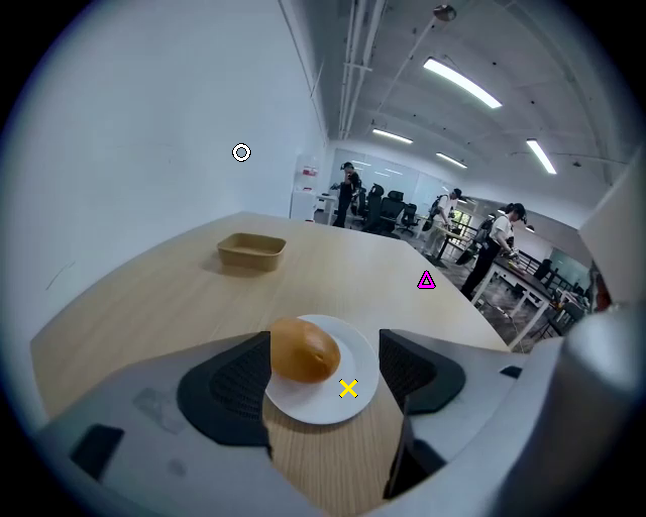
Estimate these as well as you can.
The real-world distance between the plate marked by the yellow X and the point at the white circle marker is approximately 95.4 cm.
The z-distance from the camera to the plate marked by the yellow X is 14.5 cm.
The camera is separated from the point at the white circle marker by 62.7 cm.
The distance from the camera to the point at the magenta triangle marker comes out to 44.5 cm.
